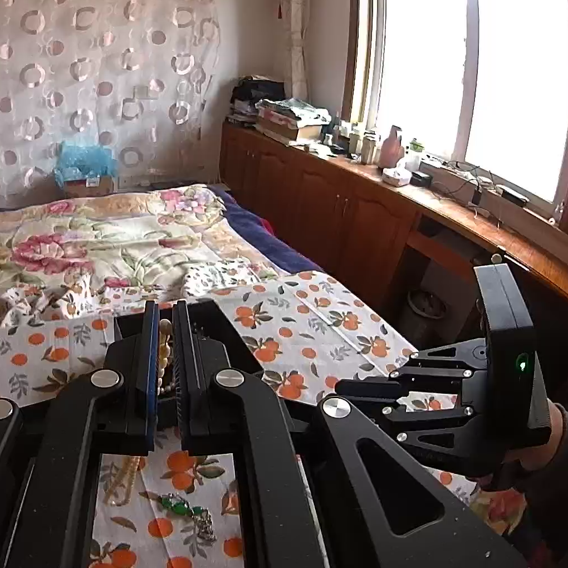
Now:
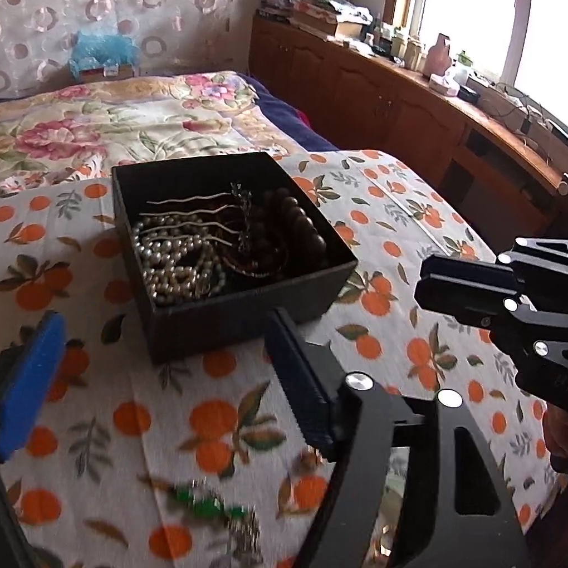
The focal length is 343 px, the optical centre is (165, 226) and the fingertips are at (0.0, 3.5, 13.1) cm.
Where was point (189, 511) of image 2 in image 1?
[170, 510]
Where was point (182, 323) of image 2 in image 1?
[160, 409]
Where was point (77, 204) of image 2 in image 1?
[87, 334]
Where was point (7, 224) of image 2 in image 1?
[41, 347]
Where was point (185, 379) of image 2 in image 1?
[164, 440]
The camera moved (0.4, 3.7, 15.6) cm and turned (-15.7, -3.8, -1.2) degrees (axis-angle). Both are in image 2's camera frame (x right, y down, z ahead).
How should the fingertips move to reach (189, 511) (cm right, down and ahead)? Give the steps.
Same point in image 1: (170, 510)
Lens distortion: too large to triangulate
Depth by eye ~ 12.7 cm
Right of the camera ~ 1.2 cm
Down from the camera ~ 14.3 cm
Offset = (right, down, depth) - fingertips = (1.2, 14.3, 12.7) - (0.0, 3.5, 13.1) = (1.2, 10.8, -0.4) cm
Between the fingers? no
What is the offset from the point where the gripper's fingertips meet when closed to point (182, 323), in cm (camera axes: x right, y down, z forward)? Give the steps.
Same point in image 1: (160, 409)
Lens distortion: too large to triangulate
Depth by eye ~ 16.3 cm
Right of the camera = (x - centre x) * depth / focal length = (182 - 165) * 16.3 / 343 = 0.8 cm
Down from the camera = (y - centre y) * depth / focal length = (323 - 226) * 16.3 / 343 = 4.6 cm
Offset = (right, down, depth) - fingertips = (0.8, 4.6, 16.3) - (0.0, 3.5, 13.1) = (0.8, 1.1, 3.2) cm
Between the fingers? no
